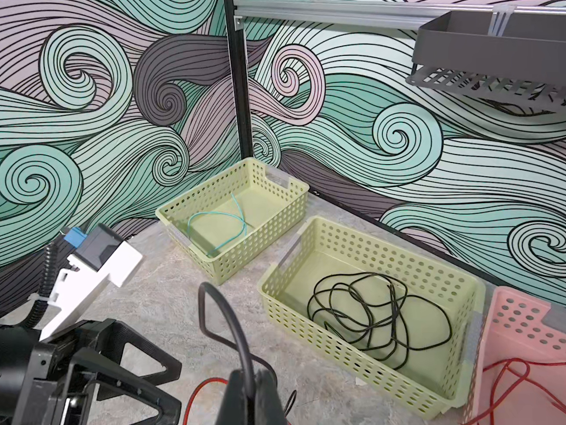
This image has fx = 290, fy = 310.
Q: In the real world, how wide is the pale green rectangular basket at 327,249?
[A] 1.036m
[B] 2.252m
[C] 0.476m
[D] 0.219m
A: [D]
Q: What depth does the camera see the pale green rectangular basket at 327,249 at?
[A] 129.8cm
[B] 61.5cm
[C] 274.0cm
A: [B]
